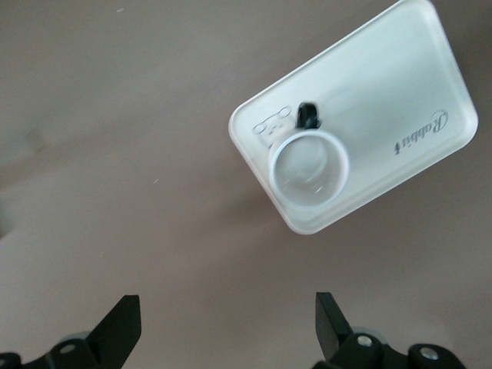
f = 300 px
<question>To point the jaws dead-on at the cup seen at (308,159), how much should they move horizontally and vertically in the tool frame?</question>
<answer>Right 3.9 in, up 3.1 in</answer>
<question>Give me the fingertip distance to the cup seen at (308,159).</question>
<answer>Roughly 12.1 in</answer>
